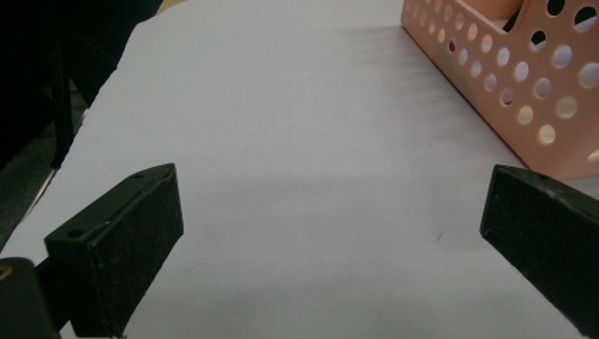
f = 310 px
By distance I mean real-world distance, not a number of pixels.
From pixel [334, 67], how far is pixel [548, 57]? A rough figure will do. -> Approx. 0.14 metres.
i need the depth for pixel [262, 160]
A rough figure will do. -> Approx. 0.17 metres.
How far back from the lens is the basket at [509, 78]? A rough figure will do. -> Approx. 0.17 metres.
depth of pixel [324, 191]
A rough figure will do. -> Approx. 0.16 metres.
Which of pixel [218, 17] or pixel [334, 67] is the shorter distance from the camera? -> Pixel [334, 67].
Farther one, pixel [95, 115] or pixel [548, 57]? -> Pixel [95, 115].
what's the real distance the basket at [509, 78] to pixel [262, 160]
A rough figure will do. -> Approx. 0.14 metres.
